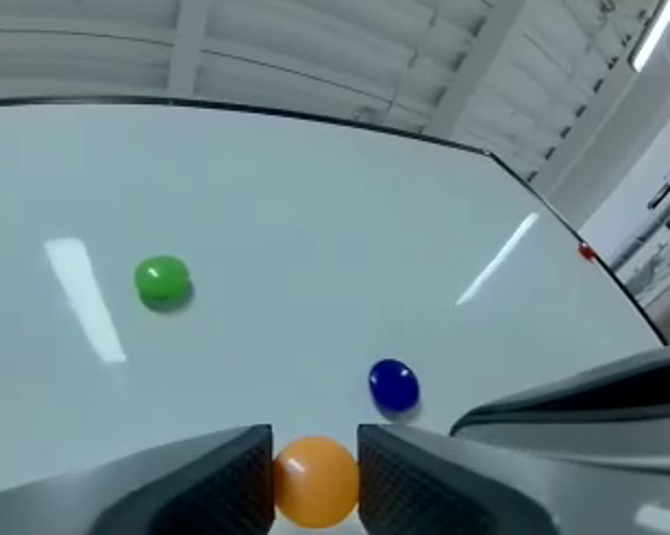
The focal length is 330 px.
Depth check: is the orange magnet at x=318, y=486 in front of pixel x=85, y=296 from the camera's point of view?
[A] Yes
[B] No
A
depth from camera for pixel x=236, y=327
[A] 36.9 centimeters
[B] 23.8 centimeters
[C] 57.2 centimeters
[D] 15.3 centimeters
D
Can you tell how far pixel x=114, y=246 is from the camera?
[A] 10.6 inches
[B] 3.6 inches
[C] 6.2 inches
C
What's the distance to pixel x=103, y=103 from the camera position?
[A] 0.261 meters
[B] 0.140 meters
A
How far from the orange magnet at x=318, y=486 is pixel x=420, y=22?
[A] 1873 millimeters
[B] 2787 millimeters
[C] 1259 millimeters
A
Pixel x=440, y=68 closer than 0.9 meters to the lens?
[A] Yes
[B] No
B
